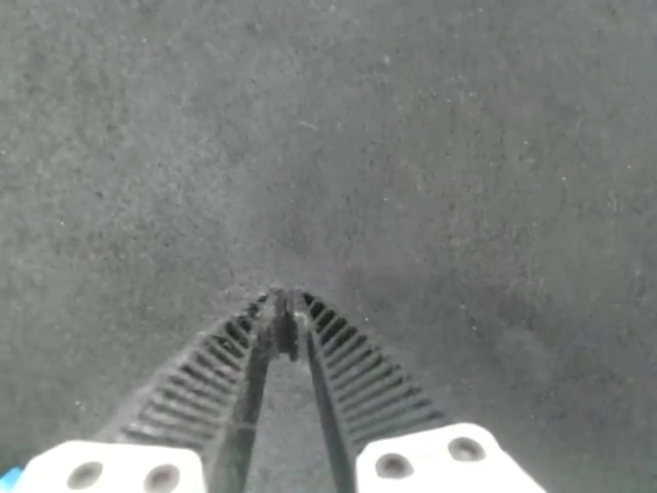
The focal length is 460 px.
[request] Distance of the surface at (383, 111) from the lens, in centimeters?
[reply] approx. 14.0 centimeters
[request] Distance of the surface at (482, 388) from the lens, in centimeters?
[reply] approx. 14.7 centimeters
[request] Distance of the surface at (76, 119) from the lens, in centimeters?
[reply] approx. 14.2 centimeters
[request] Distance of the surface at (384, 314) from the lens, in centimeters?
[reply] approx. 14.5 centimeters
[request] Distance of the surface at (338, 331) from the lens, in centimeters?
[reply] approx. 11.2 centimeters
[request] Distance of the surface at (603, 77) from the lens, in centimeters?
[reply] approx. 13.8 centimeters
